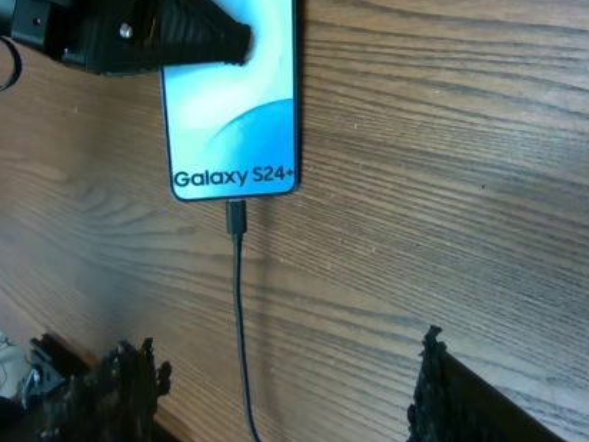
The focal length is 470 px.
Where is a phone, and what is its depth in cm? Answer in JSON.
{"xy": [229, 102], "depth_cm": 27.2}
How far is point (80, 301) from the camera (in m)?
0.478
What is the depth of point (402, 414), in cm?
27.0
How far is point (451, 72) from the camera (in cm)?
22.5
